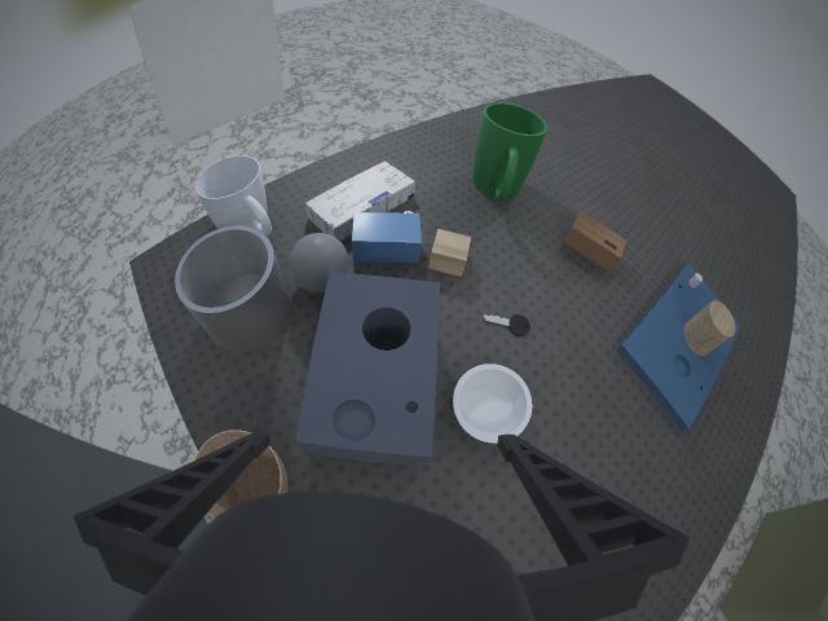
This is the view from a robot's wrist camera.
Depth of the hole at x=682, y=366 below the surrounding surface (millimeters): 6
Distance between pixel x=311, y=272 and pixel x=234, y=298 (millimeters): 93
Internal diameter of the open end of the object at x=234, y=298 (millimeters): 80
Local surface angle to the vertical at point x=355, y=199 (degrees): 90
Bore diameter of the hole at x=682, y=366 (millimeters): 28
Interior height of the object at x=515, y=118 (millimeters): 98
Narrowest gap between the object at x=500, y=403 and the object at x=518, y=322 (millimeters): 48
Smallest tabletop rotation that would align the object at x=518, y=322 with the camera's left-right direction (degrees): 4
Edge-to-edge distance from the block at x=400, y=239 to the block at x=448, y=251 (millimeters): 11
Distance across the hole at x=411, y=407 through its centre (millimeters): 8
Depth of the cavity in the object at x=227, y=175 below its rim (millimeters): 65
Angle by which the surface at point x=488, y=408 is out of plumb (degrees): 90
